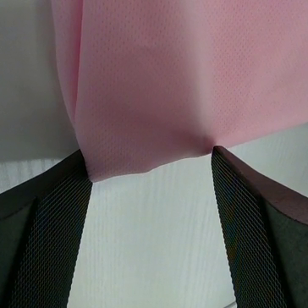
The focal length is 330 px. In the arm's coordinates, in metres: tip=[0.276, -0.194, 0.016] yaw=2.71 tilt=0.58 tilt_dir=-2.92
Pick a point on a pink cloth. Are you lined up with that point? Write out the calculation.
Pink cloth: pixel (220, 32)
Going straight down, the gripper lands at: (150, 151)
Offset right in the picture ≈ 0.032 m
Offset up in the picture ≈ 0.049 m
Picture right, in the arm's axes = (cos(yaw), sin(yaw)) = (cos(2.71), sin(2.71)) = (-0.908, 0.418)
Picture up, in the arm's axes = (-sin(yaw), cos(yaw)) = (-0.418, -0.908)
Move = offset right × picture right + offset up × picture up = 0.032 × (-0.908, 0.418) + 0.049 × (-0.418, -0.908) = (-0.050, -0.031) m
Target = tip + move = (0.276, -0.194) + (-0.050, -0.031) = (0.226, -0.225) m
Length of the move = √((-0.050)² + (-0.031)²) = 0.059 m
Lined up (within 0.02 m)? 0.059 ≥ 0.02, so no
